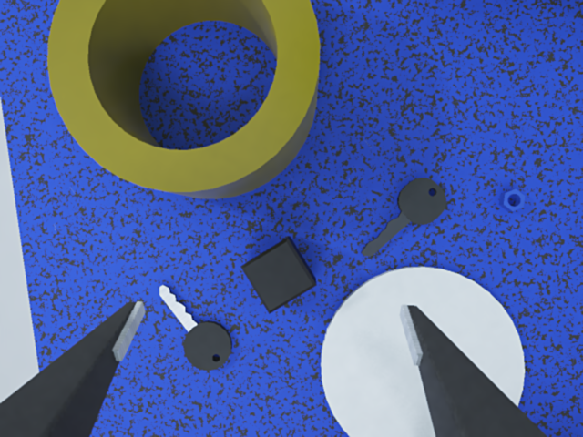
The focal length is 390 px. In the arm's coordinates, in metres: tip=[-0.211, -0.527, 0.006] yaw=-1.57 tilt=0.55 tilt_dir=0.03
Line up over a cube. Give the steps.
Cube: pixel (279, 275)
Spot straight below the gripper: (280, 286)
Error right in the picture ≈ 0.000 m
Error up in the picture ≈ 0.005 m
Picture right, in the arm's axes = (cos(yaw), sin(yaw)) = (cos(-1.57), sin(-1.57)) = (0.001, -1.000)
Picture up, in the arm's axes = (-sin(yaw), cos(yaw)) = (1.000, 0.001)
Move = error right · picture right + error up · picture up = 0.000 · (0.001, -1.000) + 0.005 · (1.000, 0.001) = (0.005, 0.000) m
Goal = tip + move = (-0.211, -0.527) + (0.005, 0.000) = (-0.206, -0.527) m
Length of the move = √(0.005² + 0.000²) = 0.005 m
Lined up before the move (within 0.02 m)? 0.005 < 0.02, so yes
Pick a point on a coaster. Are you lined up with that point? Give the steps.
Coaster: pixel (381, 357)
Spot straight below the gripper: (280, 286)
Error right in the picture ≈ 0.050 m
Error up in the picture ≈ -0.037 m
Picture right, in the arm's axes = (cos(yaw), sin(yaw)) = (cos(-1.57), sin(-1.57)) = (0.001, -1.000)
Picture up, in the arm's axes = (-sin(yaw), cos(yaw)) = (1.000, 0.001)
Move = error right · picture right + error up · picture up = 0.050 · (0.001, -1.000) + (-0.037) · (1.000, 0.001) = (-0.037, -0.050) m
Goal = tip + move = (-0.211, -0.527) + (-0.037, -0.050) = (-0.248, -0.577) m
Length of the move = √((-0.037)² + (-0.050)²) = 0.062 m
Lined up (within 0.02 m)? 0.062 ≥ 0.02, so no
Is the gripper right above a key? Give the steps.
Key: pixel (200, 336)
Spot straight below the gripper: (280, 286)
Error right in the picture ≈ -0.041 m
Error up in the picture ≈ -0.029 m
Picture right, in the arm's axes = (cos(yaw), sin(yaw)) = (cos(-1.57), sin(-1.57)) = (0.001, -1.000)
Picture up, in the arm's axes = (-sin(yaw), cos(yaw)) = (1.000, 0.001)
Move = error right · picture right + error up · picture up = -0.041 · (0.001, -1.000) + (-0.029) · (1.000, 0.001) = (-0.029, 0.041) m
Goal = tip + move = (-0.211, -0.527) + (-0.029, 0.041) = (-0.240, -0.486) m
Length of the move = √((-0.029)² + 0.041²) = 0.050 m
Lined up (within 0.02 m)? 0.050 ≥ 0.02, so no
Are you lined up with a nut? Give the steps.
Nut: pixel (517, 198)
Spot straight below the gripper: (280, 286)
Error right in the picture ≈ 0.116 m
Error up in the picture ≈ 0.042 m
Picture right, in the arm's axes = (cos(yaw), sin(yaw)) = (cos(-1.57), sin(-1.57)) = (0.001, -1.000)
Picture up, in the arm's axes = (-sin(yaw), cos(yaw)) = (1.000, 0.001)
Move = error right · picture right + error up · picture up = 0.116 · (0.001, -1.000) + 0.042 · (1.000, 0.001) = (0.042, -0.116) m
Goal = tip + move = (-0.211, -0.527) + (0.042, -0.116) = (-0.169, -0.643) m
Length of the move = √(0.042² + (-0.116)²) = 0.123 m
Lined up (within 0.02 m)? 0.123 ≥ 0.02, so no
